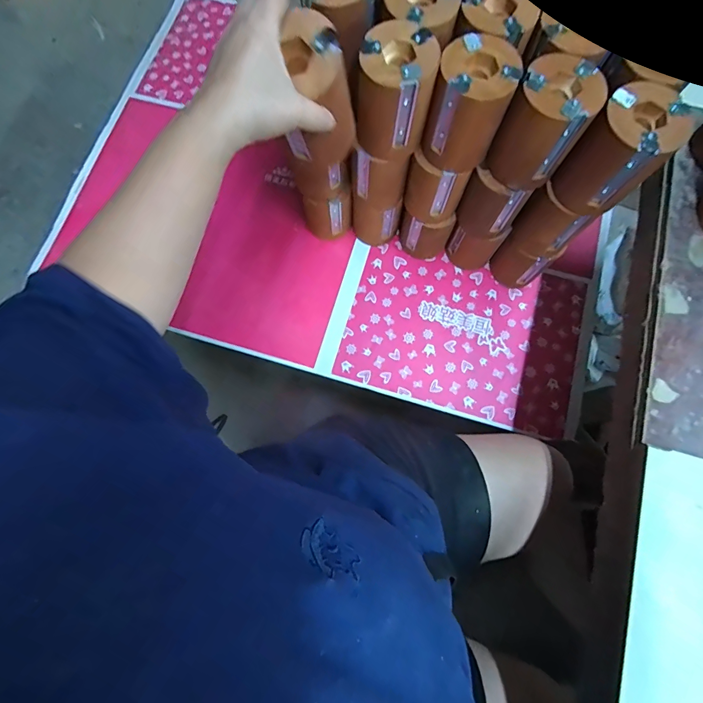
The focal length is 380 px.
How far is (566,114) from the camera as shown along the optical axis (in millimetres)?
353

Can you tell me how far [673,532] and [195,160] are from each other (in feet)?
1.536

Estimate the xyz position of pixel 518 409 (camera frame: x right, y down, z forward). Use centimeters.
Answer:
(25.7, 9.0, 57.7)

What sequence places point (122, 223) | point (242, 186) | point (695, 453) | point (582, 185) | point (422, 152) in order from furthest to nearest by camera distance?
point (242, 186) > point (422, 152) > point (582, 185) > point (695, 453) > point (122, 223)

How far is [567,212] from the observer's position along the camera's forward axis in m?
0.444

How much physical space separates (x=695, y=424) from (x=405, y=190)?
426 mm

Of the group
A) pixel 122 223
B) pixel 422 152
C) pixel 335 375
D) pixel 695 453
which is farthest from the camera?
pixel 335 375

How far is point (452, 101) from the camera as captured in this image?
37.8 centimetres

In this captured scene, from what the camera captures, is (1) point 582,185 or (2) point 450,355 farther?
(2) point 450,355

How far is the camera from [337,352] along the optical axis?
0.604m

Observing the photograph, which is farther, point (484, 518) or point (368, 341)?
point (368, 341)

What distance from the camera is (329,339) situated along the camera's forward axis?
60.8cm

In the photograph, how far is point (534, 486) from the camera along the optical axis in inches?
17.44

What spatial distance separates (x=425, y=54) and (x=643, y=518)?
1.525 feet

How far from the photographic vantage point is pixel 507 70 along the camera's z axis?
0.362 m

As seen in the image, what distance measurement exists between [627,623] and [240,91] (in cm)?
49.1

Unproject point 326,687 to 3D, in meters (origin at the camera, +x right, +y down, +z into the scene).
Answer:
(-0.009, 0.120, 0.134)

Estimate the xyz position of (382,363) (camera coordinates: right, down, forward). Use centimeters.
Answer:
(4.9, 2.0, 59.9)

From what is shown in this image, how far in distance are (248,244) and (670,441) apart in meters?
0.617

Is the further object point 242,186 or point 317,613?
point 242,186

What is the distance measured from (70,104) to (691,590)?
1.965 meters

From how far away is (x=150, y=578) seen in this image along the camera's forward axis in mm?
123

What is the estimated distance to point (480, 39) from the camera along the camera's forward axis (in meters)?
0.372
